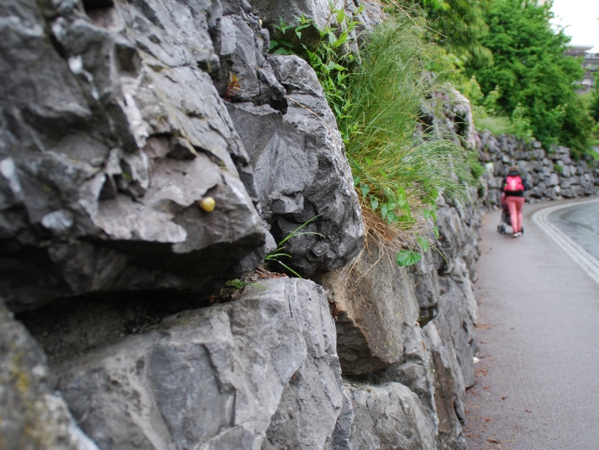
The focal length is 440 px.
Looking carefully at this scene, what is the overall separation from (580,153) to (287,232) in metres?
25.3

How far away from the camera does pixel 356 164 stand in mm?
3422

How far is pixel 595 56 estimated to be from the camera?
4400cm

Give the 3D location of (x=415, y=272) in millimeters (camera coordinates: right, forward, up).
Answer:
(1021, 3880, -421)

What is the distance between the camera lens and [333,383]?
7.25 feet

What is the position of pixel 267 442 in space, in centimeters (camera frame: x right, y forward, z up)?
(-13, 182, -89)

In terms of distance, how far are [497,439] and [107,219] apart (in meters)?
4.47

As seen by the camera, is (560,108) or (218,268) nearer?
(218,268)

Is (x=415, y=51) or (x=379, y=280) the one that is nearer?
(x=379, y=280)

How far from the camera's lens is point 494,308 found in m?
6.95

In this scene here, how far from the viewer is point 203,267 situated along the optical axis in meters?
1.53

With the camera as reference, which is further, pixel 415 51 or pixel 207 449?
pixel 415 51

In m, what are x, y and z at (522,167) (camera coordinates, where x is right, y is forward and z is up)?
(9.89, 19.42, 2.53)

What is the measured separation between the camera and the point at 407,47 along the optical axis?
4208 mm

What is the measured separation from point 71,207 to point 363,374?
264cm

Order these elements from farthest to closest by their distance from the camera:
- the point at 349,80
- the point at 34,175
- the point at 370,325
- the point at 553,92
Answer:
the point at 553,92 → the point at 349,80 → the point at 370,325 → the point at 34,175

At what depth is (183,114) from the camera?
1.51 meters

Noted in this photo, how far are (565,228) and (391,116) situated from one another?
10.9 metres

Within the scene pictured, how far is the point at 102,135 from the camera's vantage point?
1.21 metres

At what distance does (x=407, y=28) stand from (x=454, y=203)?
106 inches

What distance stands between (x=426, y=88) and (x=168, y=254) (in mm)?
4106

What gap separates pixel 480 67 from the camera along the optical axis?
62.2ft

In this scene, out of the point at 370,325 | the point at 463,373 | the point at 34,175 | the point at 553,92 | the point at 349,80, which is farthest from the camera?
the point at 553,92
